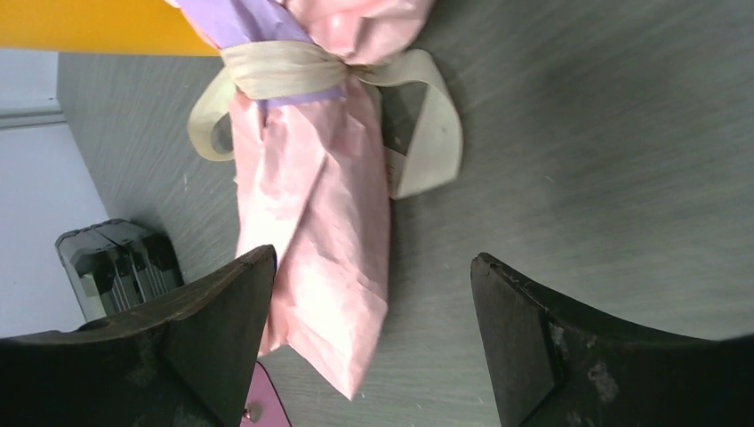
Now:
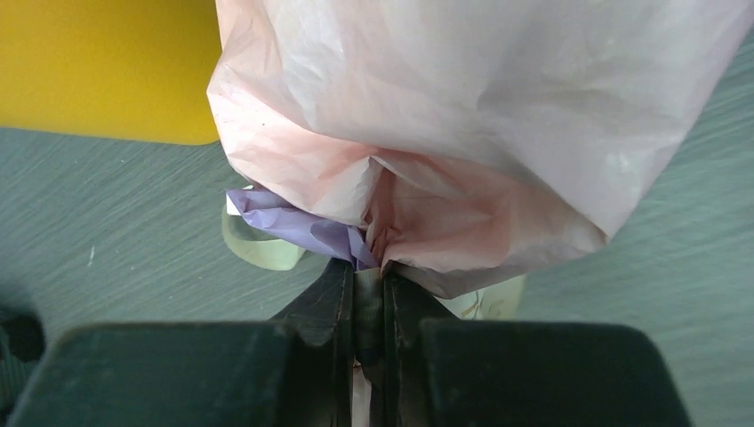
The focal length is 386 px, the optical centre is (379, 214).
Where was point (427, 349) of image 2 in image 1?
on the gripper
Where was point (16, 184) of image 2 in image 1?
[132, 121]
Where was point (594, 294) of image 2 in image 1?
[735, 213]
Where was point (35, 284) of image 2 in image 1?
[160, 207]
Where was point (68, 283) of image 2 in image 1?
[177, 206]
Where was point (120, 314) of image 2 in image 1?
[212, 234]
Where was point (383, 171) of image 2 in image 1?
out of view
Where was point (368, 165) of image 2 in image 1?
out of view
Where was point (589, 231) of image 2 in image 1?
moved
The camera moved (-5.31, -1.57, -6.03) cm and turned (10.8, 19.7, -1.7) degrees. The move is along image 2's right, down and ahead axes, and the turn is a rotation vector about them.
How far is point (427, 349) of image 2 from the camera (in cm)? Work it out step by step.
Match in image 1: it moves with the camera, so can't triangulate
Estimated depth ≈ 3.3 cm
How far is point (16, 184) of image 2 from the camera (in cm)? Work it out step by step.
Match in image 1: (132, 121)
Lens distortion: small
Corrected for the turn = (132, 121) rotated by (-10.8, -19.7, 1.7) degrees = (-101, 165)
Shift in x = -101 − 16 = -117 px
Pixels from centre = -101 − 379 = -480 px
Depth = (focal length × move right − pixels from centre × move ahead) / shift = (386 × (-5.31) − (-480) × (-6.03)) / (-117) = (-2049.66 − 2894.4) / (-117) = -4944.06 / (-117) = 42.3 cm
